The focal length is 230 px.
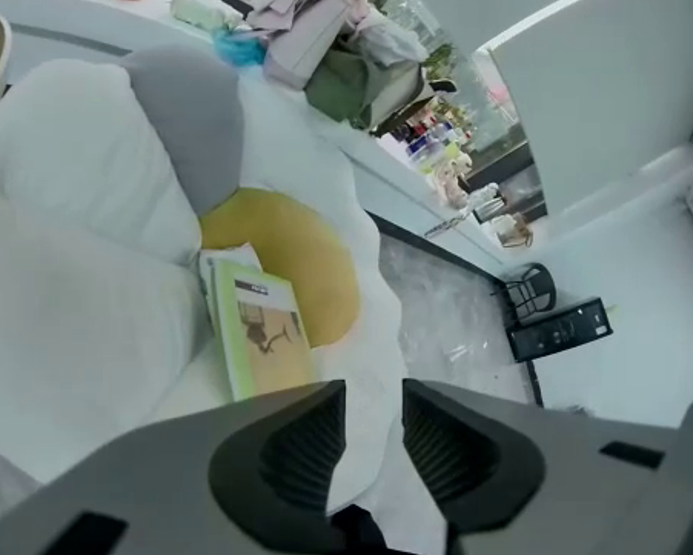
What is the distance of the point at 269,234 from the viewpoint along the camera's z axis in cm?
49.7

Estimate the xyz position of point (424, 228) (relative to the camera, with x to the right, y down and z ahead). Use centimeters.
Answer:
(43.2, -27.5, 121.7)

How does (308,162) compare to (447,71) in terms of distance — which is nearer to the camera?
(308,162)

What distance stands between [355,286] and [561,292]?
2732 mm

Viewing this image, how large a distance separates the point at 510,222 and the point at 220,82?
1830 mm

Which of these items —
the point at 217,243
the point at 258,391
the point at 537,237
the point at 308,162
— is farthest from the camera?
the point at 537,237

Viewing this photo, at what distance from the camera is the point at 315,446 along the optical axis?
79mm

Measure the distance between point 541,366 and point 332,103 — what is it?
3045 millimetres

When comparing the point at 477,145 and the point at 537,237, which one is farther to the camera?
the point at 537,237

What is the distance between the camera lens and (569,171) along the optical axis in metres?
1.033

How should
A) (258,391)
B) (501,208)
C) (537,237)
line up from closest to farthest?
(258,391) → (501,208) → (537,237)

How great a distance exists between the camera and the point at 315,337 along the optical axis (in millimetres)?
464

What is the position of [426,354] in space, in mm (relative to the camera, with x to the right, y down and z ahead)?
(389, 386, 1074)

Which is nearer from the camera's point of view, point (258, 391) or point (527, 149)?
point (258, 391)

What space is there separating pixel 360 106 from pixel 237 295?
1.661 feet

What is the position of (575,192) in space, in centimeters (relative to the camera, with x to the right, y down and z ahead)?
(177.8, -66.7, 123.8)

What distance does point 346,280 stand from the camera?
0.578 meters

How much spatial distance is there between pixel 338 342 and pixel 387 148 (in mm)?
656

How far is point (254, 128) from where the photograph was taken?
0.462 metres

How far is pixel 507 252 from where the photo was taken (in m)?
1.756

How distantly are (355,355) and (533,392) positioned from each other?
2974mm

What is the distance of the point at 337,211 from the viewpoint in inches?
24.97

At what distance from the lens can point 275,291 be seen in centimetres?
41.4
